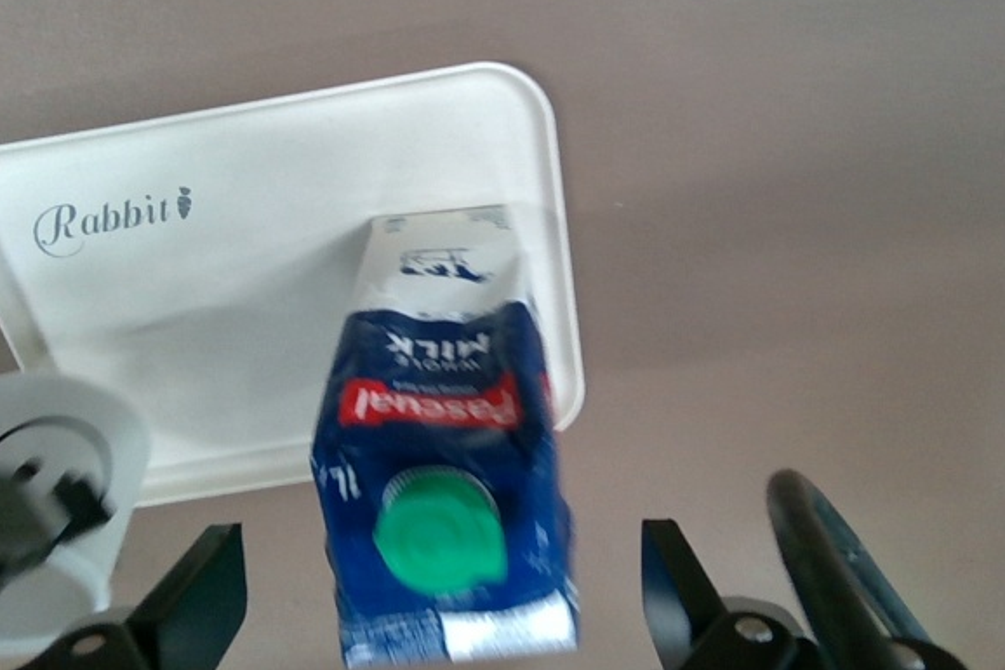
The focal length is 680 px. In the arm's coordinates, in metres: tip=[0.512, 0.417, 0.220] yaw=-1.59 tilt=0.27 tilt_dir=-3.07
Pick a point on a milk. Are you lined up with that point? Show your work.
Milk: pixel (440, 475)
Going straight down, the gripper lands at: (444, 495)
Offset right in the picture ≈ -0.001 m
Offset up in the picture ≈ 0.002 m
Picture right, in the arm's axes = (cos(yaw), sin(yaw)) = (cos(-1.59), sin(-1.59)) = (-0.019, -1.000)
Picture up, in the arm's axes = (-sin(yaw), cos(yaw)) = (1.000, -0.019)
Move = offset right × picture right + offset up × picture up = -0.001 × (-0.019, -1.000) + 0.002 × (1.000, -0.019) = (0.002, 0.001) m
New position = tip + move = (0.512, 0.417) + (0.002, 0.001) = (0.514, 0.418) m
Distance to move = √(0.002² + 0.001²) = 0.002 m
Lined up (within 0.02 m)? 0.002 < 0.02, so yes
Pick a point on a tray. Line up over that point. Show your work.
Tray: pixel (242, 303)
Going straight down, the gripper lands at: (444, 495)
Offset right in the picture ≈ -0.117 m
Offset up in the picture ≈ -0.030 m, after correcting for the viewing angle (in raw pixels, the point is above the landing spot)
Picture right, in the arm's axes = (cos(yaw), sin(yaw)) = (cos(-1.59), sin(-1.59)) = (-0.019, -1.000)
Picture up, in the arm's axes = (-sin(yaw), cos(yaw)) = (1.000, -0.019)
Move = offset right × picture right + offset up × picture up = -0.117 × (-0.019, -1.000) + (-0.030) × (1.000, -0.019) = (-0.028, 0.118) m
New position = tip + move = (0.512, 0.417) + (-0.028, 0.118) = (0.484, 0.535) m
Distance to move = √((-0.028)² + 0.118²) = 0.121 m
Lined up before the move (within 0.02 m)? 0.121 ≥ 0.02, so no
